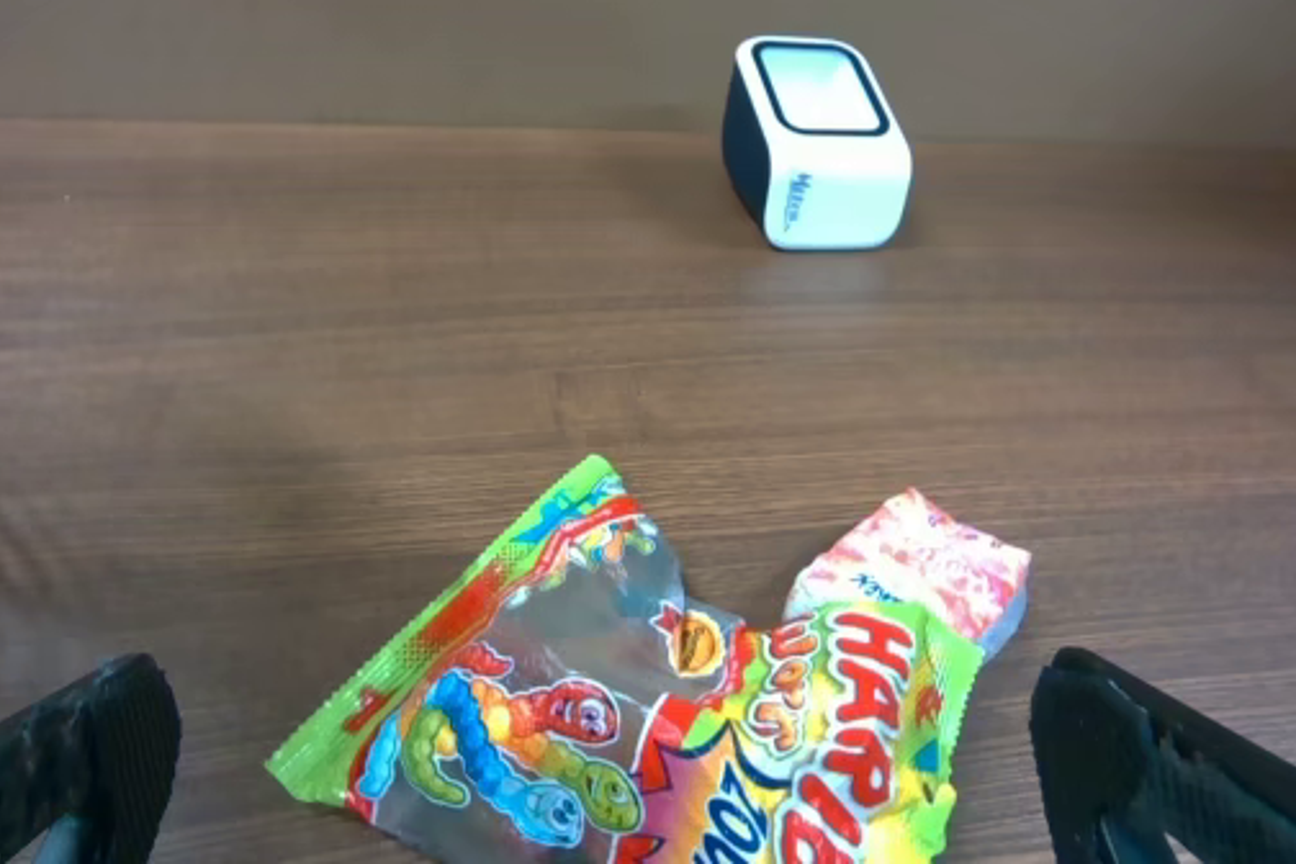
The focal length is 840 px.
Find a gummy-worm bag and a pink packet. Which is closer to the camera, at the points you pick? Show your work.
Gummy-worm bag: at (518, 711), depth ~ 20.7 cm
Pink packet: at (916, 569), depth ~ 27.6 cm
Compare the depths: 20.7 < 27.6
Closer to the camera: gummy-worm bag
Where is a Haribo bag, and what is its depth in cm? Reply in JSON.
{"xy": [852, 736], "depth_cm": 20.2}
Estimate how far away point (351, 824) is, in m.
0.224
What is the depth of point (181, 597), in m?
0.274
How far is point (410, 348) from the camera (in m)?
0.389
